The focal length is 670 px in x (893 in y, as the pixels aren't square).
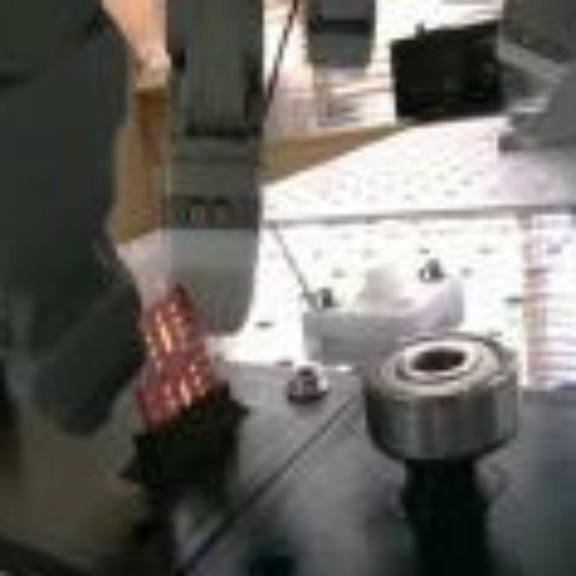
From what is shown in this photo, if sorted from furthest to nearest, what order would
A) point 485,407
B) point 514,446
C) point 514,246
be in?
1. point 514,246
2. point 514,446
3. point 485,407

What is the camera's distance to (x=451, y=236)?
11.25 inches

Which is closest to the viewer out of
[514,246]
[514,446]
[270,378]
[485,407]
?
[485,407]

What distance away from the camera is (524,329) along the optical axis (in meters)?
0.178

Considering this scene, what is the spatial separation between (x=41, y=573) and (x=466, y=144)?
0.498 meters

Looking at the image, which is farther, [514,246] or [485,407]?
[514,246]

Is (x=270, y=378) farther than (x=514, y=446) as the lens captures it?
Yes

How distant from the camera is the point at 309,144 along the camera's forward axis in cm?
292.3

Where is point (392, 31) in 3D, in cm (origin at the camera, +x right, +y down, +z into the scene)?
(43.7, -80.6, 274.7)

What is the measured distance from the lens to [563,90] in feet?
1.501

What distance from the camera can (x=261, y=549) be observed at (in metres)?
0.105

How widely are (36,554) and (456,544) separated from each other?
7.0cm

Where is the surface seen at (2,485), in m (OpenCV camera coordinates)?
(-0.059, 0.031, 0.140)

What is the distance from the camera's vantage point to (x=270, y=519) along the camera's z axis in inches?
4.38

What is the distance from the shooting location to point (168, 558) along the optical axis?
0.107 m

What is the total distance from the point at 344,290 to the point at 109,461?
9.6cm

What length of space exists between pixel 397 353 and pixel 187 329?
5.0 centimetres

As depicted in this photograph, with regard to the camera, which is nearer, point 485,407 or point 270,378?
point 485,407

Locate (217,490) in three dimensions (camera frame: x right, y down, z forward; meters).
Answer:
(-0.013, 0.027, 0.122)

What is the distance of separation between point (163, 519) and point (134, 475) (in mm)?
16

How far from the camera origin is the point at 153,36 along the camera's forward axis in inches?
139.60

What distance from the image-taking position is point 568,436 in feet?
0.379

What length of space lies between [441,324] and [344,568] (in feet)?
0.335
